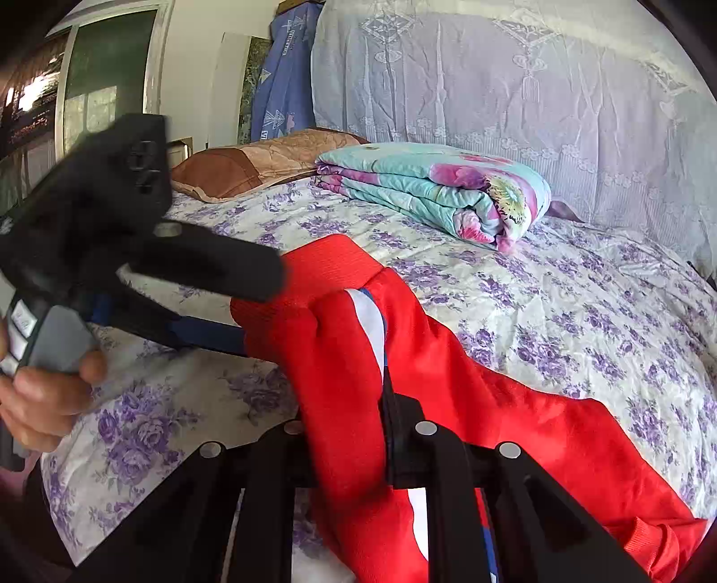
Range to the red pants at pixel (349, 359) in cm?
8.4 cm, roughly.
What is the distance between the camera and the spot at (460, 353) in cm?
The spot at (460, 353) sits about 16.0 cm away.
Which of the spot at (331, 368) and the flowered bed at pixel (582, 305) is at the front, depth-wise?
That's the spot at (331, 368).
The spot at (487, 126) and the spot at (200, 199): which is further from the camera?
That's the spot at (487, 126).
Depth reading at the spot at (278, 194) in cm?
Approximately 46.5 cm.
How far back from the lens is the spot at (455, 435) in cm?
Roughly 7.1 cm from the viewpoint.
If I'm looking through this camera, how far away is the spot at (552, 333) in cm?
Estimated at 24.8 cm.
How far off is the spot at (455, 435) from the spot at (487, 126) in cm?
Approximately 82.2 cm.
